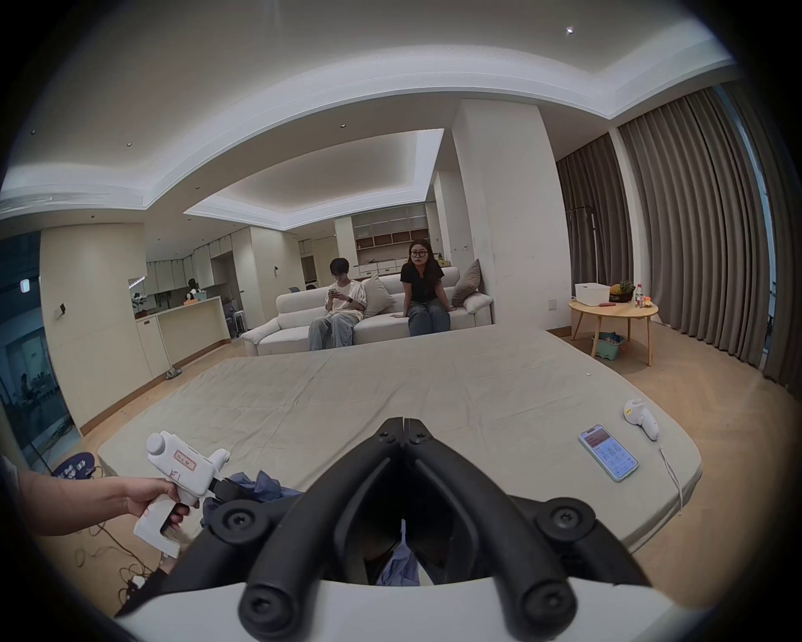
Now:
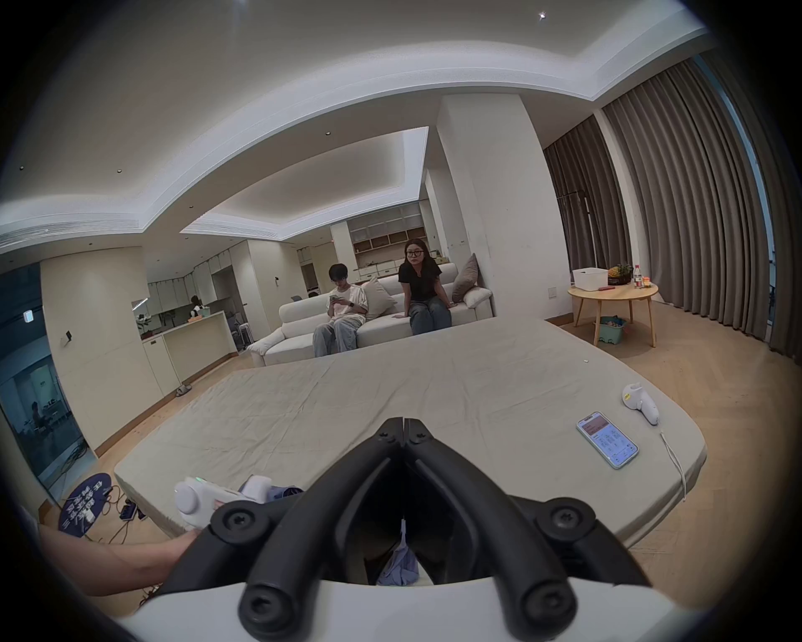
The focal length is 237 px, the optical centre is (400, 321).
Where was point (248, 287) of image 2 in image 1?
[247, 274]
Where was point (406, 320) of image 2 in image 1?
[405, 320]
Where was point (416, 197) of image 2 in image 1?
[423, 198]
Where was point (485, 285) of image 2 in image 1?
[487, 291]
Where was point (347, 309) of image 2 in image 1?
[345, 304]
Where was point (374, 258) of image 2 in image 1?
[376, 256]
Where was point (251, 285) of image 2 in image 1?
[250, 272]
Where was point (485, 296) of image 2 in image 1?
[486, 303]
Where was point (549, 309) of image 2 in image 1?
[548, 320]
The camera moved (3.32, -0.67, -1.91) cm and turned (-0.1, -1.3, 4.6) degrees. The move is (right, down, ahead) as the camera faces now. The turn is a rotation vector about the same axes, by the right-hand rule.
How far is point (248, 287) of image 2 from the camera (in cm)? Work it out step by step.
Match in image 1: (247, 274)
Lens distortion: too large to triangulate
Estimated depth ≈ 470.2 cm
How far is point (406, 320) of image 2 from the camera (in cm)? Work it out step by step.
Match in image 1: (405, 320)
Lens distortion: small
With the camera's turn undone = (405, 320) rotated by (0.1, 1.3, -4.6) degrees = (410, 319)
Disparity in x = 410 - 406 = 4 px, too small to triangulate
Estimated depth ≈ 220.5 cm
